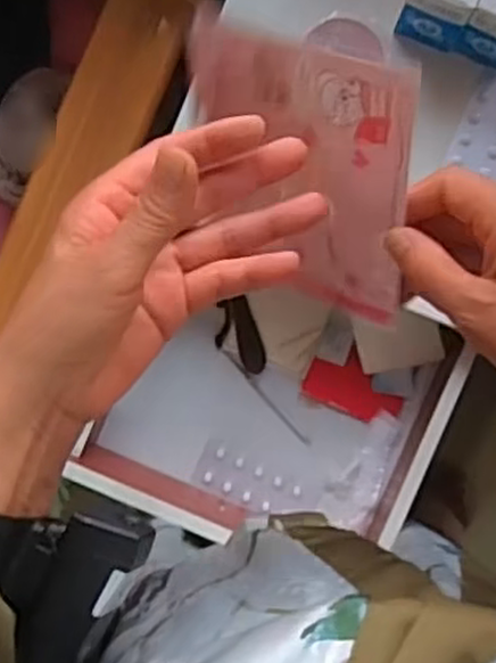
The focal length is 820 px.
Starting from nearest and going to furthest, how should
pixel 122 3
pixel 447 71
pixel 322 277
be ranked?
pixel 322 277 < pixel 447 71 < pixel 122 3

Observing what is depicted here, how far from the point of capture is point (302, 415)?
718 mm

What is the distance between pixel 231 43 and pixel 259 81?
0.093 feet

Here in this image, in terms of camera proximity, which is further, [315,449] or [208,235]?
[315,449]

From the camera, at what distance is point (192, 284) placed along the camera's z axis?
0.371 metres

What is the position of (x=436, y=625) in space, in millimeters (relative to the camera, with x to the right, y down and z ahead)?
(70, 109, 309)

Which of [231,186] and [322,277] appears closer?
[231,186]

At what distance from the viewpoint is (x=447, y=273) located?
0.355m

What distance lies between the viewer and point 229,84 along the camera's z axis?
431 millimetres

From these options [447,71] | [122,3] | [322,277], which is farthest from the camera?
[122,3]

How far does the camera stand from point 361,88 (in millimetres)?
361

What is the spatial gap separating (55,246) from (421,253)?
0.520ft

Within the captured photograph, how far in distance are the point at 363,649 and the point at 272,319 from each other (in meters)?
0.417

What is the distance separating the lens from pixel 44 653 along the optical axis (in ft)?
1.126

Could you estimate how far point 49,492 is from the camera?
35.1cm

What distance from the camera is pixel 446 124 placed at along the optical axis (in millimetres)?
624

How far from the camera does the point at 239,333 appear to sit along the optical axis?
0.704 metres

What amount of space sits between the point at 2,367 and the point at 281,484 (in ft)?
1.411

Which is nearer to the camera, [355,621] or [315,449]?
[355,621]

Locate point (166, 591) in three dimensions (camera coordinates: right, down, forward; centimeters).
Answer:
(-4.2, 13.5, 43.7)

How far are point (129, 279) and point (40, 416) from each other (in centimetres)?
6.7

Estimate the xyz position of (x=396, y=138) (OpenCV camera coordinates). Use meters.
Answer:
(0.066, -0.085, 0.359)

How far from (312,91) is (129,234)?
0.124m
